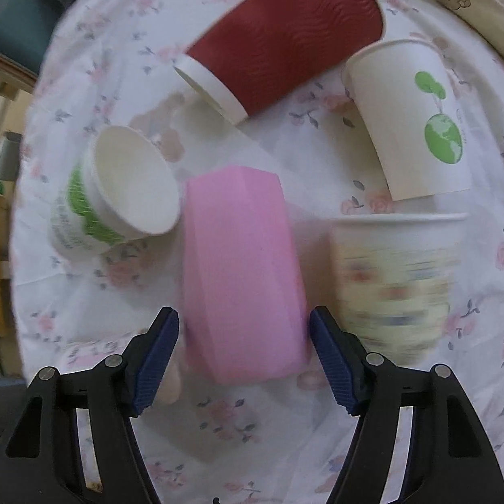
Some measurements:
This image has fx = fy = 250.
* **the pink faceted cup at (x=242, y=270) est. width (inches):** 2.2
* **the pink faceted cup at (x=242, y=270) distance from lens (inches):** 3.9
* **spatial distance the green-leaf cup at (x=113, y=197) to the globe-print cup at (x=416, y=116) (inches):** 5.9
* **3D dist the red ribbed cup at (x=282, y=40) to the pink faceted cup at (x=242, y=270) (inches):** 5.0
